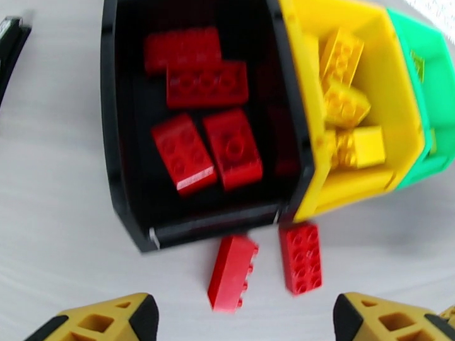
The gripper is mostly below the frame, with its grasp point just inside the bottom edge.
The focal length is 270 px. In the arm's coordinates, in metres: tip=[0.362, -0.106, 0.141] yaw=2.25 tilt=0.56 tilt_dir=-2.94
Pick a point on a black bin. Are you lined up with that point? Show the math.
Black bin: at (166, 229)
Spot straight below the gripper: (195, 243)
Gap right in the image ≈ -0.024 m
Gap up in the image ≈ 0.019 m
Image right, in the arm's axes = (cos(yaw), sin(yaw)) = (cos(2.25), sin(2.25)) = (-0.628, 0.778)
Image up, in the arm's axes = (-sin(yaw), cos(yaw)) = (-0.778, -0.628)
Move = gap right × image right + gap up × image up = -0.024 × (-0.628, 0.778) + 0.019 × (-0.778, -0.628) = (0.000, -0.031) m
Target = tip + move = (0.362, -0.106) + (0.000, -0.031) = (0.362, -0.137) m
Length of the move = √(0.000² + (-0.031)²) = 0.031 m
Lined up (within 0.02 m)? 0.031 ≥ 0.02, so no
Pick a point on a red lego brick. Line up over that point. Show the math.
Red lego brick: at (236, 252)
Spot straight below the gripper: (195, 243)
Gap right in the image ≈ 0.027 m
Gap up in the image ≈ -0.001 m
Image right, in the arm's axes = (cos(yaw), sin(yaw)) = (cos(2.25), sin(2.25)) = (-0.628, 0.778)
Image up, in the arm's axes = (-sin(yaw), cos(yaw)) = (-0.778, -0.628)
Move = gap right × image right + gap up × image up = 0.027 × (-0.628, 0.778) + (-0.001) × (-0.778, -0.628) = (-0.016, 0.022) m
Target = tip + move = (0.362, -0.106) + (-0.016, 0.022) = (0.346, -0.084) m
Length of the move = √((-0.016)² + 0.022²) = 0.027 m
Lined up before the move (within 0.02 m)? 0.027 ≥ 0.02, so no
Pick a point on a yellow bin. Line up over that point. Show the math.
Yellow bin: at (312, 19)
Spot straight below the gripper: (195, 243)
Gap right in the image ≈ 0.087 m
Gap up in the image ≈ 0.196 m
Image right, in the arm's axes = (cos(yaw), sin(yaw)) = (cos(2.25), sin(2.25)) = (-0.628, 0.778)
Image up, in the arm's axes = (-sin(yaw), cos(yaw)) = (-0.778, -0.628)
Move = gap right × image right + gap up × image up = 0.087 × (-0.628, 0.778) + 0.196 × (-0.778, -0.628) = (-0.207, -0.055) m
Target = tip + move = (0.362, -0.106) + (-0.207, -0.055) = (0.155, -0.161) m
Length of the move = √((-0.207)² + (-0.055)²) = 0.214 m
Lined up before the move (within 0.02 m)? 0.214 ≥ 0.02, so no
